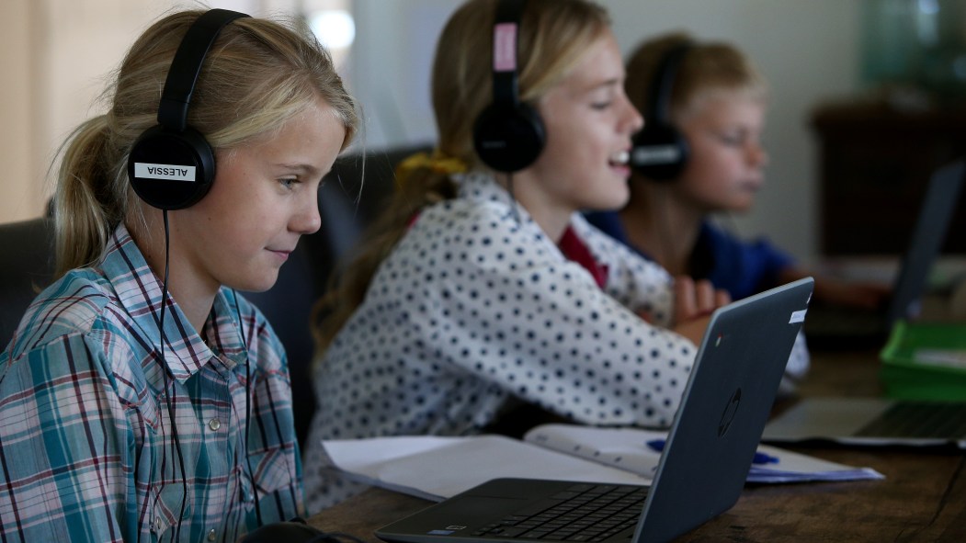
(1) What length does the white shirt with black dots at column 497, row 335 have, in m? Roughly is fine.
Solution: 0.52 metres
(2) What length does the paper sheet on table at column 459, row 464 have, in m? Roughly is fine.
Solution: 0.30 metres
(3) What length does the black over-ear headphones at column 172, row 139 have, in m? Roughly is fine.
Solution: 0.16 metres
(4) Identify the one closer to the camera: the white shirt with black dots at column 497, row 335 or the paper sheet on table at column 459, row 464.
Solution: the paper sheet on table
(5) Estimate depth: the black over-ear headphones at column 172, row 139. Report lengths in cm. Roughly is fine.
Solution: 141 centimetres
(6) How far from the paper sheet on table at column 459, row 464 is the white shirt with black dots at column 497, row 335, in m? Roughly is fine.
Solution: 0.29 metres
